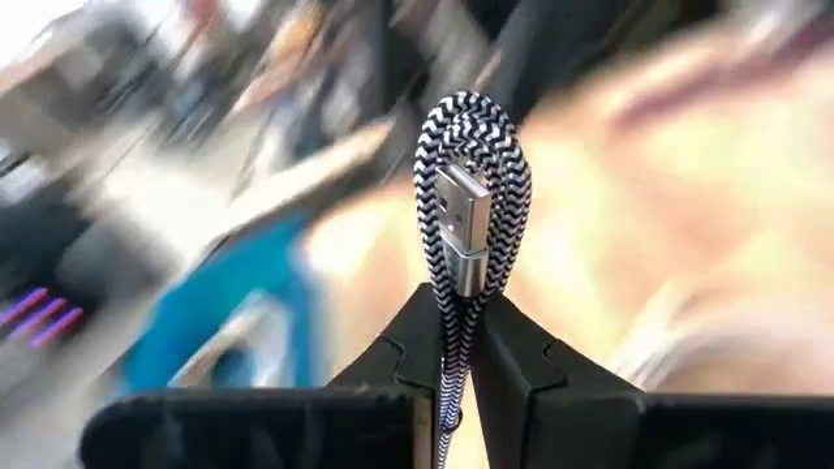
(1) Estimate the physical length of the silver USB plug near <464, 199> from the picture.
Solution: 0.027 meters
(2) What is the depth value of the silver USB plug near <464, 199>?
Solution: 0.077 meters
